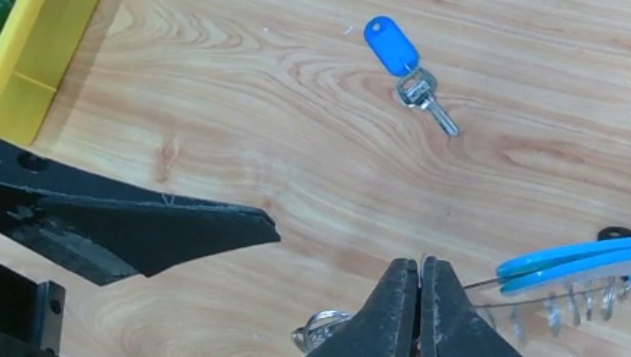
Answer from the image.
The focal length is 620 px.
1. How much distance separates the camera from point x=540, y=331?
Roughly 32.7 cm.
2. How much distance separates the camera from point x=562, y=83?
Roughly 35.3 cm.
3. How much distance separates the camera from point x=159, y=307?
Roughly 43.8 cm.
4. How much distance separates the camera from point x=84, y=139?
Roughly 50.3 cm.
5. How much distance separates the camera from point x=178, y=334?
Roughly 42.7 cm.
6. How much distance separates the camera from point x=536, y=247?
Roughly 33.8 cm.
